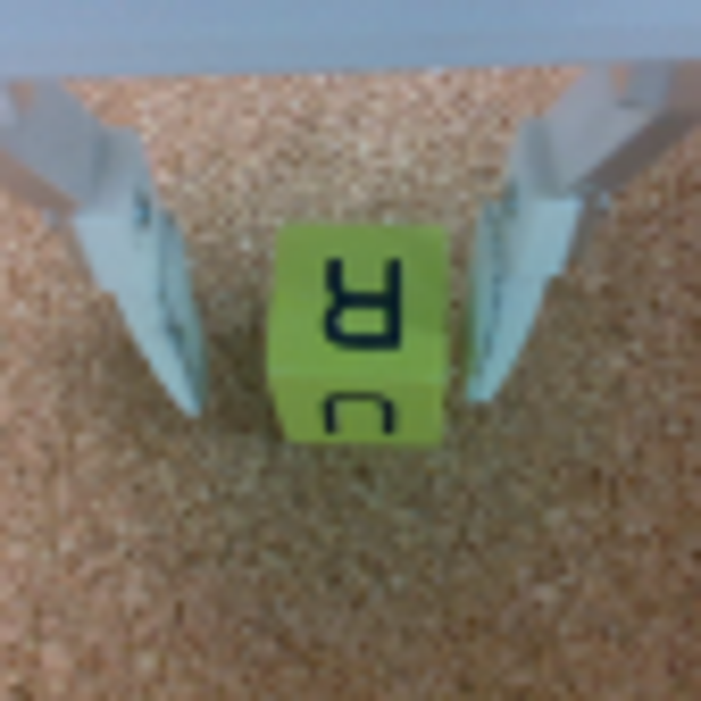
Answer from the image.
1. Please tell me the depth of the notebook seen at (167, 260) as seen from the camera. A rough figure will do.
I can't tell, because I don't see any notebook.
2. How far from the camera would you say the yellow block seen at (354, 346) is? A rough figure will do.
roughly 7 inches
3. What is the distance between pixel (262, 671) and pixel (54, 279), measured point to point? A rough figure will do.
roughly 4 inches
